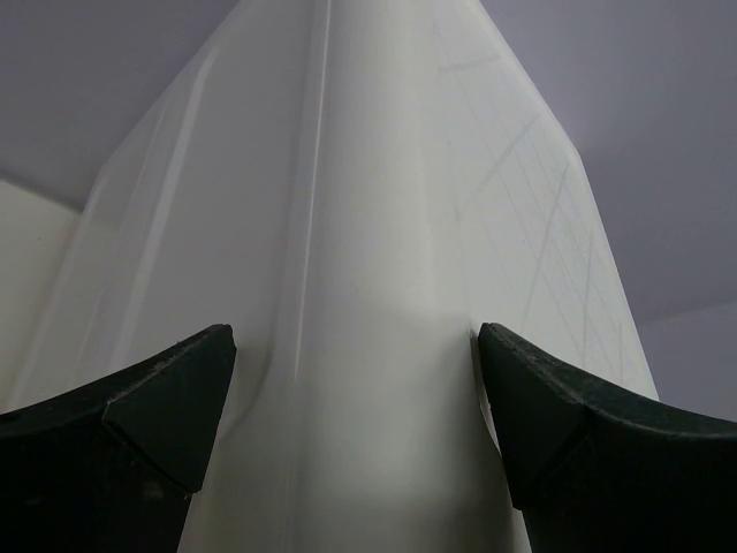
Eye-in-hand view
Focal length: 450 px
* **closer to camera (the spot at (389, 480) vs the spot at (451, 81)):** spot at (389, 480)
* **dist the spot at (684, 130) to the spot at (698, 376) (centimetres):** 46.5
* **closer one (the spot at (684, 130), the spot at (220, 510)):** spot at (220, 510)
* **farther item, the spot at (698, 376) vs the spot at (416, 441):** spot at (698, 376)
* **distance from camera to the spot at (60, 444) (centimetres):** 6.9
